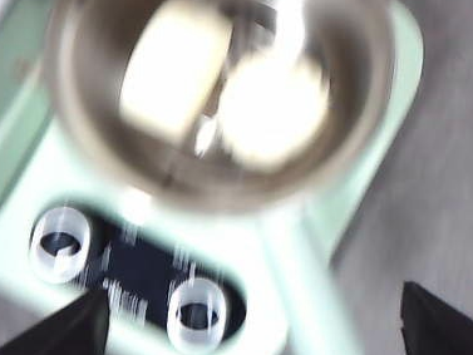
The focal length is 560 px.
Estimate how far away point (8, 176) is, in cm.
32.2
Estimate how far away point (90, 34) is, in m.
0.250
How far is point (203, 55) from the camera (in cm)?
25.8
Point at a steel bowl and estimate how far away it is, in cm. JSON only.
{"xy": [94, 38], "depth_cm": 25.1}
